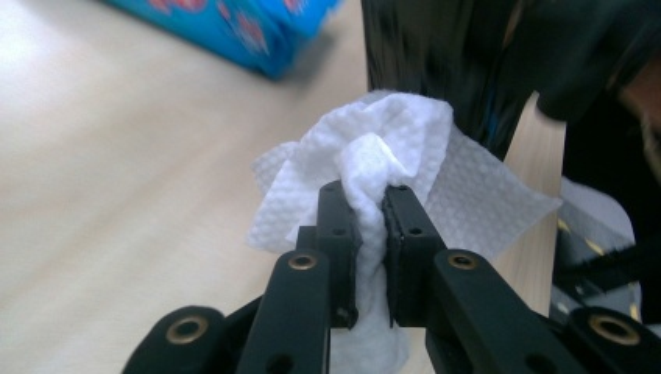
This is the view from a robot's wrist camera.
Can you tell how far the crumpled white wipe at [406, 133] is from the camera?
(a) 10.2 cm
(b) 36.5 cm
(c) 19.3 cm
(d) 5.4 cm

(a) 10.2 cm

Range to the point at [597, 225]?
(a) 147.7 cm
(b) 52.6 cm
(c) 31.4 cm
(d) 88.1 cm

(a) 147.7 cm

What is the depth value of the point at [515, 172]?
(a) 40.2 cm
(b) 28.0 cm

(b) 28.0 cm

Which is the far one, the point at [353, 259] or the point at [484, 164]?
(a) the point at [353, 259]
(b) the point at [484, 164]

(b) the point at [484, 164]

